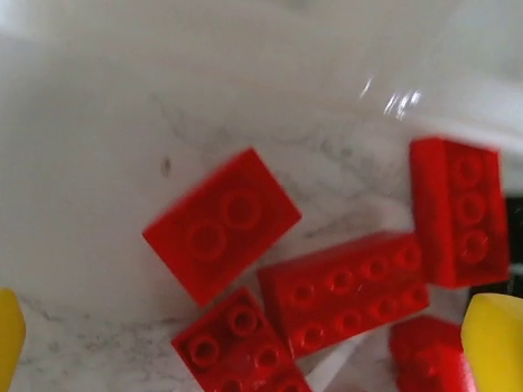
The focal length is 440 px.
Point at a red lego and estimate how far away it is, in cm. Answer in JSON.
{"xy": [237, 212], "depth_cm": 15.1}
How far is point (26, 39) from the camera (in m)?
0.153
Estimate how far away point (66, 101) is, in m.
0.156
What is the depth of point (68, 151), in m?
0.156
